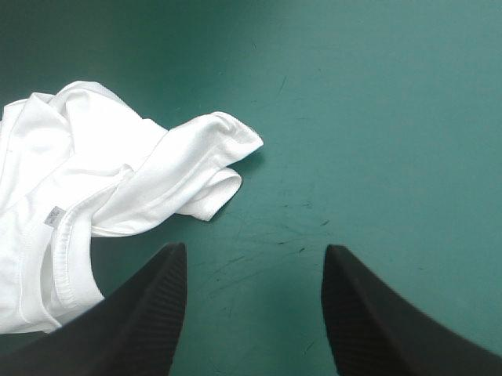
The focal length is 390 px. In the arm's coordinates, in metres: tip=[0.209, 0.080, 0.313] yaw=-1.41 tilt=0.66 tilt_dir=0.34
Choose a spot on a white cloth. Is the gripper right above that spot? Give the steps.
White cloth: at (89, 168)
Spot straight below the gripper: (283, 279)
Offset right in the picture ~ -0.186 m
Offset up in the picture ~ 0.099 m
Picture right, in the arm's axes = (cos(yaw), sin(yaw)) = (cos(-1.41), sin(-1.41)) = (0.160, -0.987)
Picture up, in the arm's axes = (-sin(yaw), cos(yaw)) = (0.987, 0.160)
Move = offset right * picture right + offset up * picture up = -0.186 * (0.160, -0.987) + 0.099 * (0.987, 0.160) = (0.068, 0.199) m
Target = tip + move = (0.209, 0.080) + (0.068, 0.199) = (0.277, 0.279) m
Distance to move = sqrt(0.068**2 + 0.199**2) = 0.210 m
Lined up (within 0.02 m)? 0.210 >= 0.02, so no
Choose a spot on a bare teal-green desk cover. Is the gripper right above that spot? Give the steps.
Bare teal-green desk cover: at (370, 98)
Spot straight below the gripper: (283, 279)
Offset right in the picture ~ 0.086 m
Offset up in the picture ~ 0.173 m
Picture right, in the arm's axes = (cos(yaw), sin(yaw)) = (cos(-1.41), sin(-1.41)) = (0.160, -0.987)
Picture up, in the arm's axes = (-sin(yaw), cos(yaw)) = (0.987, 0.160)
Move = offset right * picture right + offset up * picture up = 0.086 * (0.160, -0.987) + 0.173 * (0.987, 0.160) = (0.185, -0.057) m
Target = tip + move = (0.209, 0.080) + (0.185, -0.057) = (0.394, 0.023) m
Distance to move = sqrt(0.185**2 + (-0.057)**2) = 0.194 m
Lined up (within 0.02 m)? 0.194 >= 0.02, so no
